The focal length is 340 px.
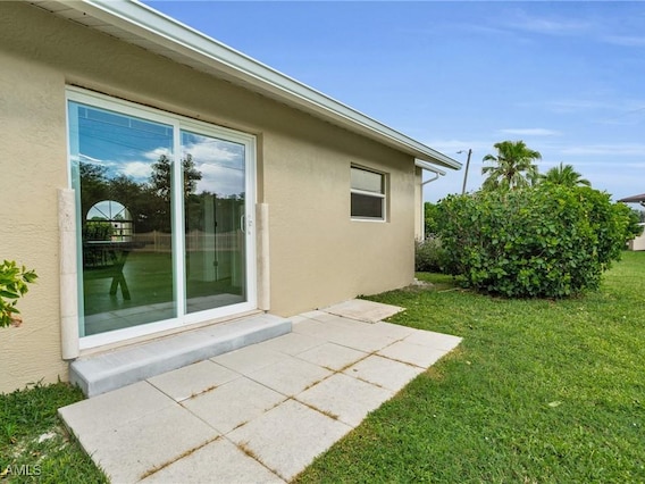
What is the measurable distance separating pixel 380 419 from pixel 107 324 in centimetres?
271

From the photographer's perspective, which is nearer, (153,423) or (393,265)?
(153,423)

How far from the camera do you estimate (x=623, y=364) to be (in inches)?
132

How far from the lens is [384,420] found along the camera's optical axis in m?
2.37

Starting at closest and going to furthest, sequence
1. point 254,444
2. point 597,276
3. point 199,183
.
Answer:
point 254,444 → point 199,183 → point 597,276

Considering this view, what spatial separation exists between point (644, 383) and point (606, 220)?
4371mm

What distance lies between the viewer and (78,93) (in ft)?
10.1

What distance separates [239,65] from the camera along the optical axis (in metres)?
3.49

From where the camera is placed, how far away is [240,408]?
8.28ft

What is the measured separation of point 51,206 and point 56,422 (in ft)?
5.46

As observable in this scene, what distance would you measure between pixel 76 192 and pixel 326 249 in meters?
3.48

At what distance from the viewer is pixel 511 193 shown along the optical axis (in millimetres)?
6768

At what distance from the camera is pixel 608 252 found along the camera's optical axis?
6.25 m

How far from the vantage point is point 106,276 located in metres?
3.36

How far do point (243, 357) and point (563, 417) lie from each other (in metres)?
2.77

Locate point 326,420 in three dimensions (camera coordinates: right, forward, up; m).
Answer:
(0.03, 2.36, -1.25)

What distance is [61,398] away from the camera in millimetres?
2642

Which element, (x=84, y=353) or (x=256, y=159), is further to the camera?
(x=256, y=159)

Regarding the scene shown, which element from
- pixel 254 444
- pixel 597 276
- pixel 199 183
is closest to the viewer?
pixel 254 444

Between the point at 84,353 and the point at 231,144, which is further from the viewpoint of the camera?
the point at 231,144

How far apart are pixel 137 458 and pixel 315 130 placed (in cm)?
464

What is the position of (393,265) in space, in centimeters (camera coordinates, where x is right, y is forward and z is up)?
(155, 737, -51)

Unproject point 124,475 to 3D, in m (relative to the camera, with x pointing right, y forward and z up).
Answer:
(-1.06, 1.83, -1.25)
